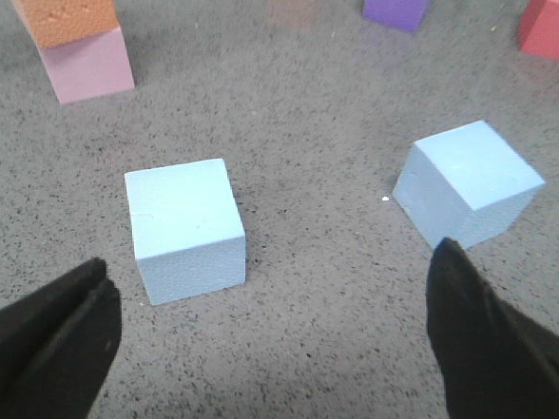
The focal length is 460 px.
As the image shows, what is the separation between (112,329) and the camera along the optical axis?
0.321 ft

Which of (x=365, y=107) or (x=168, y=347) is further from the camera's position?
(x=365, y=107)

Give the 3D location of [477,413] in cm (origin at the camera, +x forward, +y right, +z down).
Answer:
(8.5, 3.6, 3.7)

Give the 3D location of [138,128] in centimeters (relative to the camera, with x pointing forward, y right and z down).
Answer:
(37.8, -11.4, -6.6)

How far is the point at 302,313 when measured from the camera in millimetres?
295

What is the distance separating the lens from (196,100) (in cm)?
40.3

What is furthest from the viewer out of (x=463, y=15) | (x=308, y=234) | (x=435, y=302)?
(x=463, y=15)

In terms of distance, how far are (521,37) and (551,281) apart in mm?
293

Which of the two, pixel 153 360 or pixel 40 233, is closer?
pixel 153 360

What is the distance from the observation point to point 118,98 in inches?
15.62

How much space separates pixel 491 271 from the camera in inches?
12.69

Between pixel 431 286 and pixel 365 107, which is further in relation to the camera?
pixel 365 107

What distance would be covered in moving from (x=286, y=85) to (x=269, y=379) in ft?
0.856

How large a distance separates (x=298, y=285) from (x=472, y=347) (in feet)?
0.724

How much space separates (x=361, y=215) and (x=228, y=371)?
0.145 metres

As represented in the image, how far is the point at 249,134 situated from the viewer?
0.384 metres

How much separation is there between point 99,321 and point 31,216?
0.268 m

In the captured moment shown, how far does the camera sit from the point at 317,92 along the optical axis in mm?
420

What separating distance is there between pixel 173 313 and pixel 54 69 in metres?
0.217

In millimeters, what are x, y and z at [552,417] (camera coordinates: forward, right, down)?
(67, 39, 29)

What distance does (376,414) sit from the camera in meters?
0.264

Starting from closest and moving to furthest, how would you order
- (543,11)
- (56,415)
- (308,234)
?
1. (56,415)
2. (308,234)
3. (543,11)

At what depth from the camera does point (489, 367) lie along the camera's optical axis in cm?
8.3
